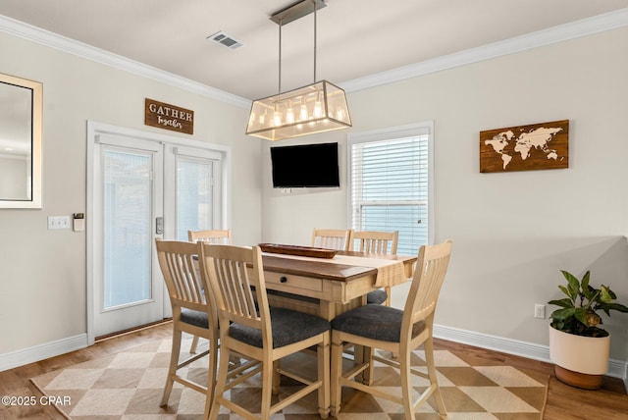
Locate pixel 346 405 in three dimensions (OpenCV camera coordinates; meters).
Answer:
(0.20, 1.19, 2.21)

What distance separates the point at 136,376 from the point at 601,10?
4239mm

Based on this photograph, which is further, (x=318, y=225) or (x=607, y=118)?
(x=318, y=225)

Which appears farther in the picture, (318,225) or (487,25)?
(318,225)

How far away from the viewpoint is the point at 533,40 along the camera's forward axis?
9.70ft

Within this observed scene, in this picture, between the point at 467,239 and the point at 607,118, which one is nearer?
the point at 607,118

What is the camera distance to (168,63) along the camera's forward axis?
3.51m

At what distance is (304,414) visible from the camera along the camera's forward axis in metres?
2.12

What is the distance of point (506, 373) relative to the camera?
269 cm

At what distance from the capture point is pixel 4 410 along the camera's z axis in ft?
7.14

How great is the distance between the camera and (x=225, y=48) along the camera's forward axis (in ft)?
10.5

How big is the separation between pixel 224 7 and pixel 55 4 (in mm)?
1153

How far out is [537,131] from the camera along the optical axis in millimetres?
2928

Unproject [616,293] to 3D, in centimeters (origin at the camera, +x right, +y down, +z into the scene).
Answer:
(221, 61, 265)

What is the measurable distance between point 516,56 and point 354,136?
165 cm

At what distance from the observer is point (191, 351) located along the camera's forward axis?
9.66 feet

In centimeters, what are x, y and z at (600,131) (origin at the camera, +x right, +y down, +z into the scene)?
(214, -59, 271)

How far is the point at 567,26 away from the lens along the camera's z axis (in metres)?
2.80

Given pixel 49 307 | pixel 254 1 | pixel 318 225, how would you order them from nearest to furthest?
pixel 254 1, pixel 49 307, pixel 318 225

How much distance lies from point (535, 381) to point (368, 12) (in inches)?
113

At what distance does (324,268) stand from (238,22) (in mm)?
1984

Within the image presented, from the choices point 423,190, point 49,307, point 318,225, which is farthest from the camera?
point 318,225

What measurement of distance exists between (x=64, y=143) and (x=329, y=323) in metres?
2.66
